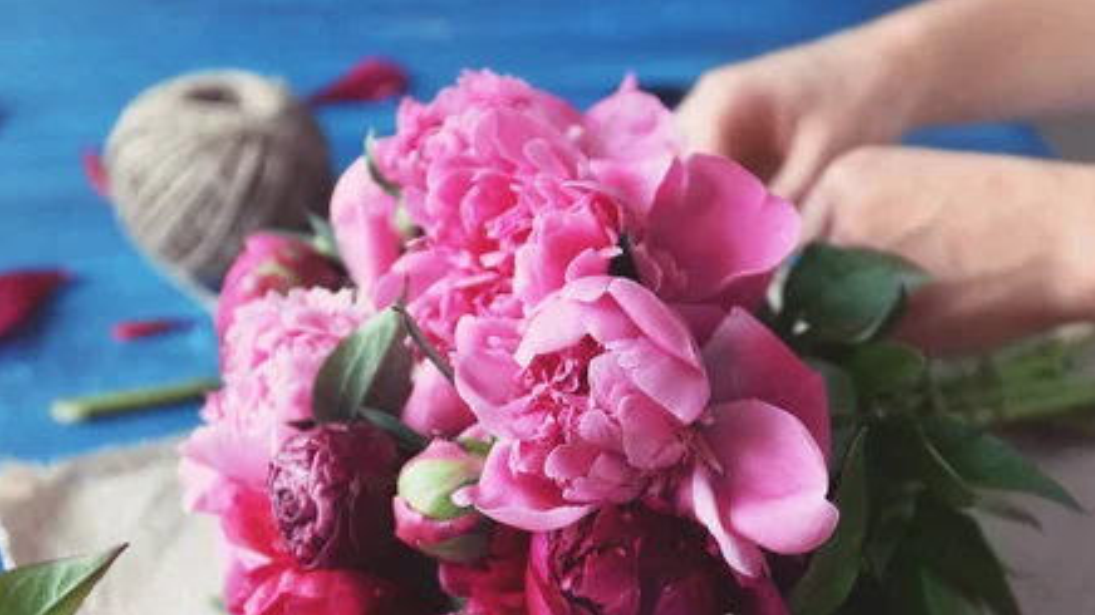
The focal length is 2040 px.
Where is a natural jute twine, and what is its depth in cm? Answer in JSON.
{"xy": [214, 171], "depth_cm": 93.1}
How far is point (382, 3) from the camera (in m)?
1.21
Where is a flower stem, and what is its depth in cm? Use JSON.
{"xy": [129, 400], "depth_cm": 92.5}
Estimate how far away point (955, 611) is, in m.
0.71
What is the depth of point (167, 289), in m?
1.00
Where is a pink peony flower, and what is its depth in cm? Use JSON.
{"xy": [649, 420], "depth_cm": 60.5}
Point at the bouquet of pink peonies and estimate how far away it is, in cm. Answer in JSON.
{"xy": [586, 518], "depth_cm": 62.1}
